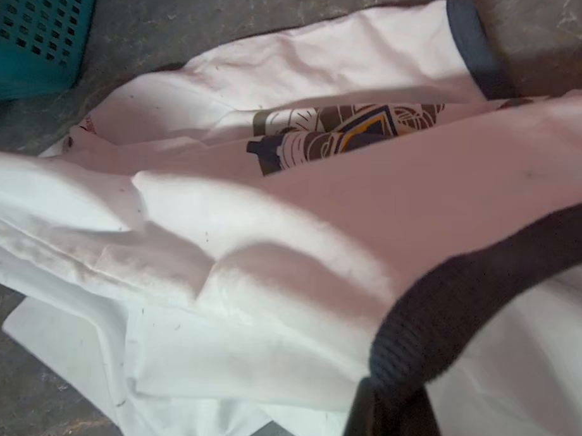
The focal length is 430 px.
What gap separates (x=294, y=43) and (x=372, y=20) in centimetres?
6.3

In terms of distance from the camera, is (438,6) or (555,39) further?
(438,6)

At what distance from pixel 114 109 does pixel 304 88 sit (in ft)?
0.627

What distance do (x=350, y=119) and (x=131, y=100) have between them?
0.219m

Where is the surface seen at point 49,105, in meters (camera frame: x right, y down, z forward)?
(-0.239, -0.112, 0.489)

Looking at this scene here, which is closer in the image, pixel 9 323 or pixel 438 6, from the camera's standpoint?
pixel 438 6

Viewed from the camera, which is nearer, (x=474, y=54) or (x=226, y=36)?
(x=474, y=54)

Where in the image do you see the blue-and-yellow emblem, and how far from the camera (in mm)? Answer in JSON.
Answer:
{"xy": [348, 129], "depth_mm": 251}

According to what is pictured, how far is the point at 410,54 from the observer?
24.9 centimetres

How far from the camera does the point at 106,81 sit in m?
0.438

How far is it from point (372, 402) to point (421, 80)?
0.204 meters

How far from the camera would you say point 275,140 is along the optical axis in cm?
29.0

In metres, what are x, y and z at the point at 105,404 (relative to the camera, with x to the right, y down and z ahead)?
(-0.123, 0.118, 0.351)

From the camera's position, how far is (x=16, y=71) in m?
0.411

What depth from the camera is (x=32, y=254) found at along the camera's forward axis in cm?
23.8

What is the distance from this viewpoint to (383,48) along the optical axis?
0.260 m

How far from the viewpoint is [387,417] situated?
0.084 m

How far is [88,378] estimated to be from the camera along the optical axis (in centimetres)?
35.8
